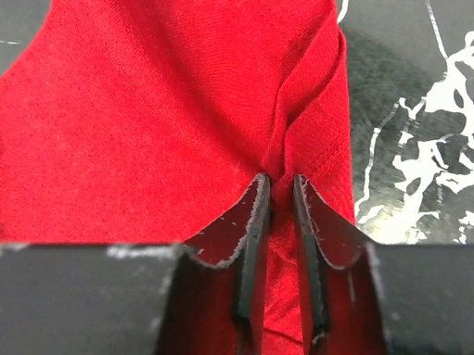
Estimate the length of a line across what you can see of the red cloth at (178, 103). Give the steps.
Real span ≈ 13.3 cm
Endpoints: (30, 44), (350, 172)
Span in the image = √((350 - 30)² + (172 - 44)²) = 345 px
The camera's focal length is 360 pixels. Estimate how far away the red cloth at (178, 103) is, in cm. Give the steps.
Depth = focal length × real span / span in the image = 360 × 13.3 / 345 = 13.9 cm
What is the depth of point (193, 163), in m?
0.146
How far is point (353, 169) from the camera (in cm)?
15.7
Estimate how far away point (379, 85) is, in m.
0.153
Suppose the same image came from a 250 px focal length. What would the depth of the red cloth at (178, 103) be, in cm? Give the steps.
Depth = focal length × real span / span in the image = 250 × 13.3 / 345 = 9.6 cm
